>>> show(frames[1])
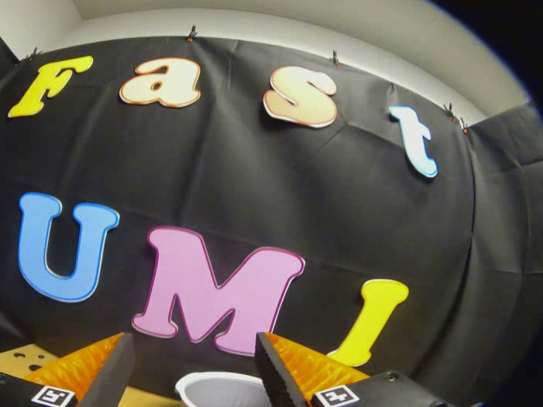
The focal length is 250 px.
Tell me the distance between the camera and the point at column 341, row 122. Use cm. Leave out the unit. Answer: 60.9
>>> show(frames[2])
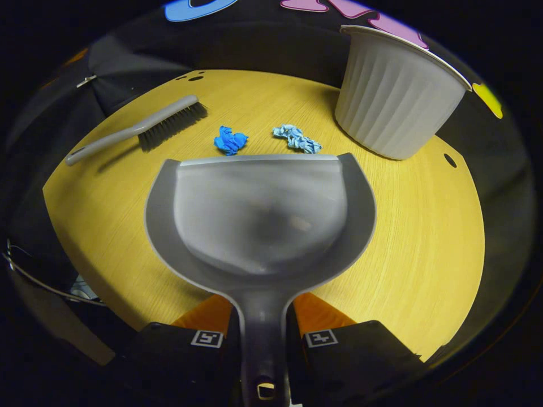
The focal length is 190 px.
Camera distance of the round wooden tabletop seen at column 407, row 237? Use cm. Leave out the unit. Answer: 19.1
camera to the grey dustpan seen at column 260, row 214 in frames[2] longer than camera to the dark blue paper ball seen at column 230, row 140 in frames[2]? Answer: No.
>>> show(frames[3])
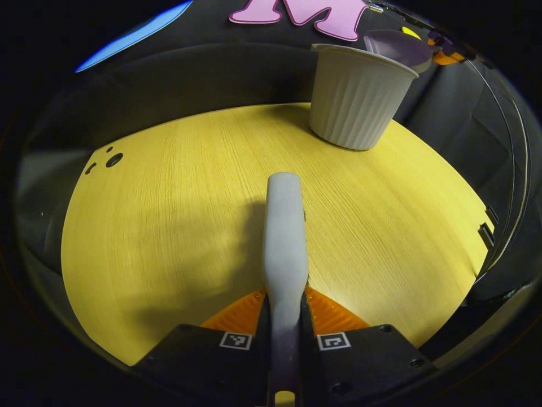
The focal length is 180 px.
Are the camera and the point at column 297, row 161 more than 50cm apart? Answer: No.
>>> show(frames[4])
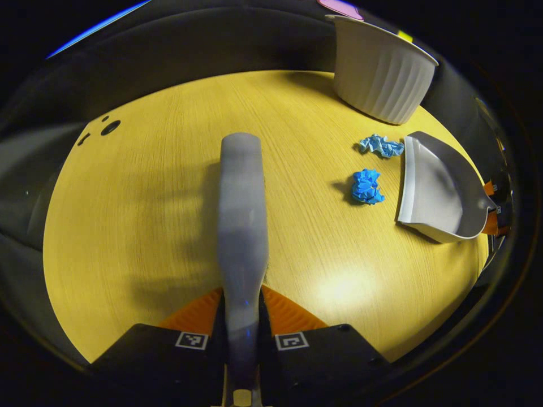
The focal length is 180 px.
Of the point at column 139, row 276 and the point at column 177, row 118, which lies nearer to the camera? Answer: point at column 139, row 276
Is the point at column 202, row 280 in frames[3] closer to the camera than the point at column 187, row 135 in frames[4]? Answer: Yes.
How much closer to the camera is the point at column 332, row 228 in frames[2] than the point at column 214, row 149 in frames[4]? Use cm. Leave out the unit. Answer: 5.5
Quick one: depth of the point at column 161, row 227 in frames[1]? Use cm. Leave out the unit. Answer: 48.7
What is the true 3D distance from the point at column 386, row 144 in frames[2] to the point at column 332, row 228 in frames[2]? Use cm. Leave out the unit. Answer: 20.0
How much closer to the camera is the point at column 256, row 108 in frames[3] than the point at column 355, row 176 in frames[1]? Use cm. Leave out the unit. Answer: 17.8
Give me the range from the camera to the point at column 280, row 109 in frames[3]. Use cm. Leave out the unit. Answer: 40.4
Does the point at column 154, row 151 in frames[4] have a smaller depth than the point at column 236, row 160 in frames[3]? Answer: Yes.
